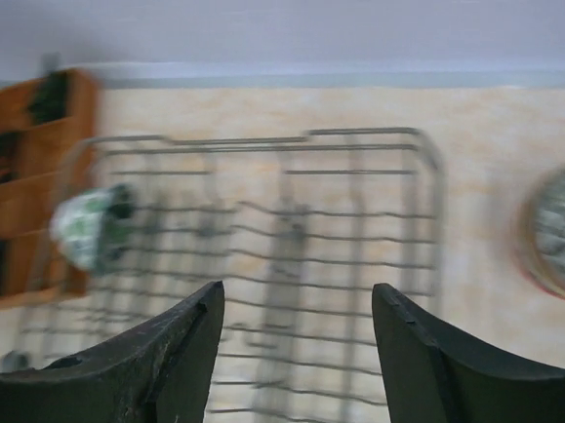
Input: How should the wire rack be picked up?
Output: Grip it by its outer rim.
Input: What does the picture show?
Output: A blurry view past two black gripper fingers of a metal wire rack on a pale surface, with a brown wooden-looking object at the left and a round object at the right.
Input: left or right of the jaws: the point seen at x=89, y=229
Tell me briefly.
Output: From what I can see, left.
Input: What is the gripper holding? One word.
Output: Nothing
